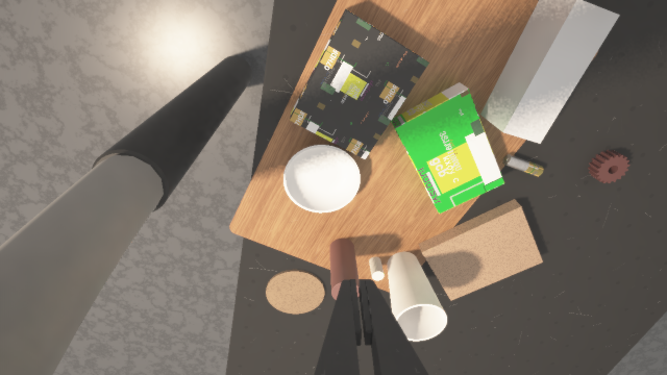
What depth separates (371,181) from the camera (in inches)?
18.51

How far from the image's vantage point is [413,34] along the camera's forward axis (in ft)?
1.262

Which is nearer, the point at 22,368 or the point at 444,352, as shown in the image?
the point at 22,368

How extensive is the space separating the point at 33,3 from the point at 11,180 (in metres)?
0.562

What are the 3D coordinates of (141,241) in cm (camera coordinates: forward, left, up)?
(126.7, 67.6, -18.9)

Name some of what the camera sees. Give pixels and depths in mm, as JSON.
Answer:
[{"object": "battery", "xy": [522, 165], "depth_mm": 451}, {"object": "box", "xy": [449, 148], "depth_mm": 419}, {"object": "cup", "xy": [414, 294], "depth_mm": 446}, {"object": "bowl", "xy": [321, 178], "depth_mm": 461}, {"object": "cap", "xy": [376, 268], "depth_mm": 510}, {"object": "cylinder", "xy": [342, 264], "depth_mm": 465}]

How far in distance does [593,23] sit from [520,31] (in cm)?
7.1

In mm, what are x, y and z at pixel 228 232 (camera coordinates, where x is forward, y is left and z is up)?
(1264, 367, -159)

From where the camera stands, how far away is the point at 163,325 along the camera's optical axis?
1477mm

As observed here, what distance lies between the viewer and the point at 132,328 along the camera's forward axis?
1.479 metres

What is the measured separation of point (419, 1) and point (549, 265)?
1.427ft

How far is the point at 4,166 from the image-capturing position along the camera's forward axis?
1.110 meters

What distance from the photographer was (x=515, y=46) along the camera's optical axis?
1.294 feet

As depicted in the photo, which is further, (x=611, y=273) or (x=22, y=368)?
(x=611, y=273)

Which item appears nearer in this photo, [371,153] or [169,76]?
[371,153]

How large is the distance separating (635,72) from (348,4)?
1.109 ft

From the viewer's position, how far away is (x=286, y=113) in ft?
1.382

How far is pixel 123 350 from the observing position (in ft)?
5.060
